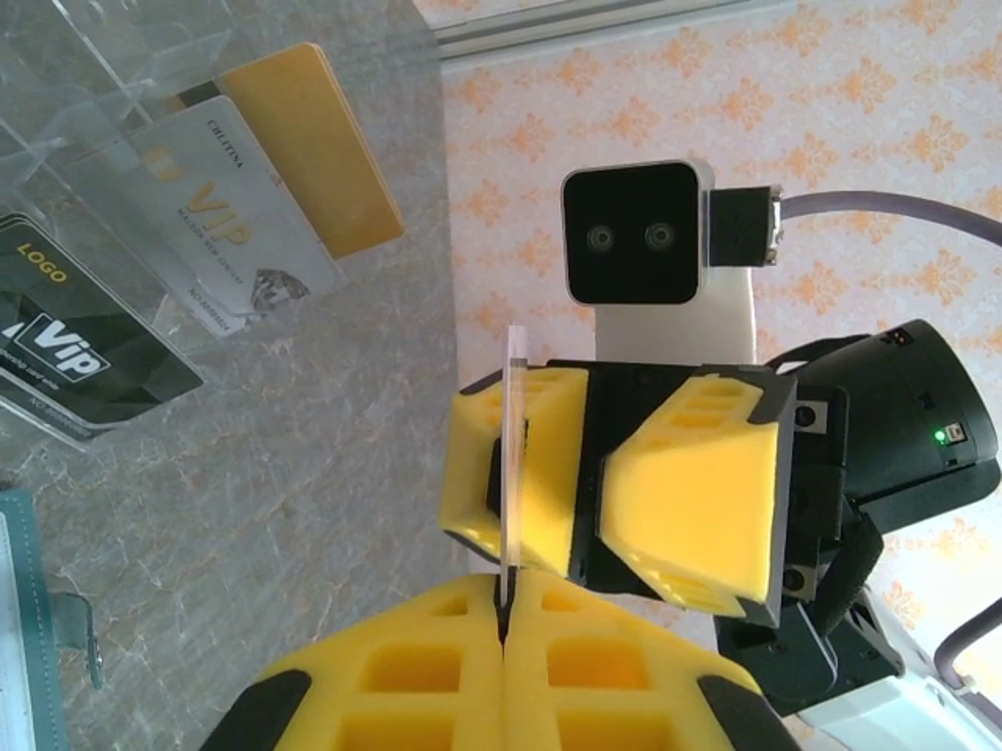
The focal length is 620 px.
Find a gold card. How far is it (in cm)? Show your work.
Position in the image: (306, 149)
Edge pixels: (258, 59), (351, 253)
Size in the image = √((351 - 258)² + (253 - 59)²) = 215 px
Physical size ≈ 8.4 cm
Distance from the camera = focal length · physical size / size in the image = 620 · 8.4 / 215 = 24.2 cm
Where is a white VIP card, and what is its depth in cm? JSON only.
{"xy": [221, 219], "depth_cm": 22.1}
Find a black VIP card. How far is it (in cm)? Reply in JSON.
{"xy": [79, 335], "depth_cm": 20.6}
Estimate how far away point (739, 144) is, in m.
0.692
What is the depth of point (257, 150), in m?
0.208
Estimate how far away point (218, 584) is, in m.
0.312
